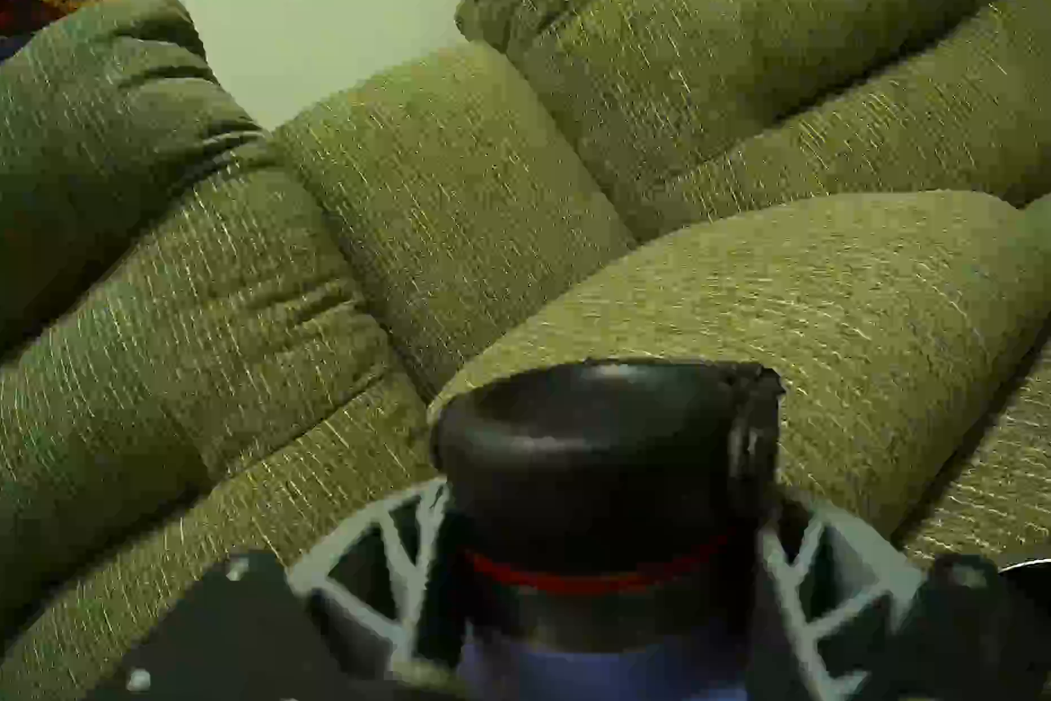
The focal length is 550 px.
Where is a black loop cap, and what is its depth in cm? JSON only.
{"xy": [601, 465], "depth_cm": 7.9}
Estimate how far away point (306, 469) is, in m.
0.39
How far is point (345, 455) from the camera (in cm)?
40.4
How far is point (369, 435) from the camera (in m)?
0.42
